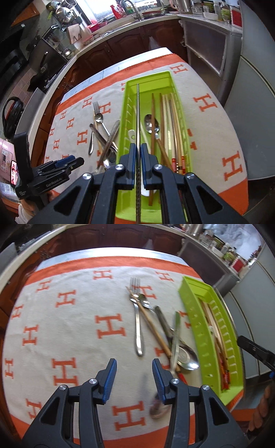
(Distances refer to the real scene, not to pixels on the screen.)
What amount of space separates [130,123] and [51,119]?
60.1 centimetres

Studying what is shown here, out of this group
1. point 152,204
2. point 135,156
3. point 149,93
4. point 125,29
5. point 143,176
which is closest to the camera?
point 143,176

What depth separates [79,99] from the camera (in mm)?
415

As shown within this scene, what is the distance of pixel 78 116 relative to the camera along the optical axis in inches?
13.67

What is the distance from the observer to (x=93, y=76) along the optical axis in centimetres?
49.4

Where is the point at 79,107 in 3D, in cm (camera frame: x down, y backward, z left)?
(-4.8, -38.3, 24.5)

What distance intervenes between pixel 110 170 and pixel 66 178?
0.455 feet

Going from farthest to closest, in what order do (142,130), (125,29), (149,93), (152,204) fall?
(125,29) → (149,93) → (142,130) → (152,204)

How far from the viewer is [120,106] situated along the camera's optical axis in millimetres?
289

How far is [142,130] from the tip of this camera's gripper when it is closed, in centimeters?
9.3

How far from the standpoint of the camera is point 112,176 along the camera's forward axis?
0.220 feet

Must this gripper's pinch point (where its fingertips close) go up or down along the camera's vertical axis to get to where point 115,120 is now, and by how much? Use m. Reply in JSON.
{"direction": "up", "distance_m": 0.031}

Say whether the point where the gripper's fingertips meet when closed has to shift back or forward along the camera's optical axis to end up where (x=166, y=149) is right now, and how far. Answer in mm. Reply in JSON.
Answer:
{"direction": "forward", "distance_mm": 53}

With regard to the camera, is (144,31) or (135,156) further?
(144,31)

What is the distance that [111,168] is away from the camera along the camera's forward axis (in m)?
0.08

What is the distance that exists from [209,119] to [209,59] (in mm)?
634

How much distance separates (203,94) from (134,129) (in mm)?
188

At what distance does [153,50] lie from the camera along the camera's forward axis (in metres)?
0.42

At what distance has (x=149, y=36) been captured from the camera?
0.76 m

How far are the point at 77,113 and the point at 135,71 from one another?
0.28 metres

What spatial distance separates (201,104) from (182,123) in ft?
0.28

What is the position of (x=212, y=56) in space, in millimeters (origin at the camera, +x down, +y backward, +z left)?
(-414, -472, -492)

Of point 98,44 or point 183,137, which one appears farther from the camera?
point 98,44

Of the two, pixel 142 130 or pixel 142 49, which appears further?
pixel 142 49

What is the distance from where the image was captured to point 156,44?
2.668ft

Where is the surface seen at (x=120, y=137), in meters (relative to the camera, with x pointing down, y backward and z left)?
(0.034, -0.184, 0.031)

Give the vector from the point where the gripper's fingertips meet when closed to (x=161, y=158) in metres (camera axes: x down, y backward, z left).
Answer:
(0.035, -0.049, -0.041)
